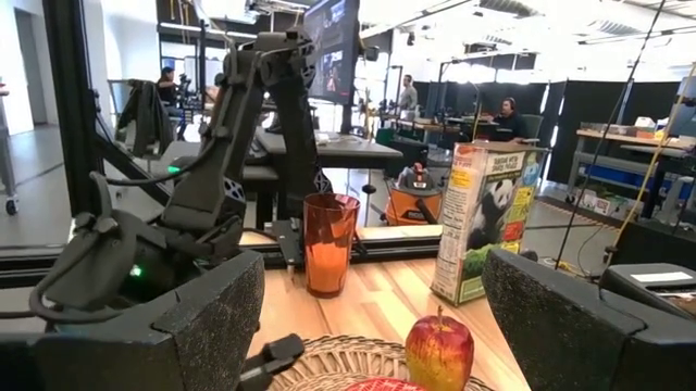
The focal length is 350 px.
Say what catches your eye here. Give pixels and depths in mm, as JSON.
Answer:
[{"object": "red apple", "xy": [440, 350], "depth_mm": 361}, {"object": "cereal box", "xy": [475, 221], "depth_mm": 549}, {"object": "translucent orange cup", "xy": [328, 244], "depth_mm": 551}]

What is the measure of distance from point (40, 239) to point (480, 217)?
2.938 metres

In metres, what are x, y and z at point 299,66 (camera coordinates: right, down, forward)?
(-0.057, -0.163, 0.437)

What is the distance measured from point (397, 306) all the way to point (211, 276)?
52.5 centimetres

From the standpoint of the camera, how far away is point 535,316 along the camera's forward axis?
0.084 m

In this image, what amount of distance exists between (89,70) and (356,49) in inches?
28.90

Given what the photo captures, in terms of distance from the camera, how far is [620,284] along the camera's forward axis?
1.236 feet

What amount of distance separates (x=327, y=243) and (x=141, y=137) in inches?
136.30

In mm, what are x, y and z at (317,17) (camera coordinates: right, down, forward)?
(-111, -692, 1344)

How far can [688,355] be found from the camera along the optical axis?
0.052 metres

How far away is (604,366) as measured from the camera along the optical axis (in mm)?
65

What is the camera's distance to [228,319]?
0.080m

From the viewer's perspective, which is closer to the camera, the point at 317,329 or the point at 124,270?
the point at 124,270

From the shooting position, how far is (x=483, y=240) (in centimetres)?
57.4

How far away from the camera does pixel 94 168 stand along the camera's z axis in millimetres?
511

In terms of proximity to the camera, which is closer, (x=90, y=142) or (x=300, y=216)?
(x=90, y=142)

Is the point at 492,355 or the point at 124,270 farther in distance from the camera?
the point at 492,355

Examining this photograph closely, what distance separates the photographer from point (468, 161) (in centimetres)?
51.8
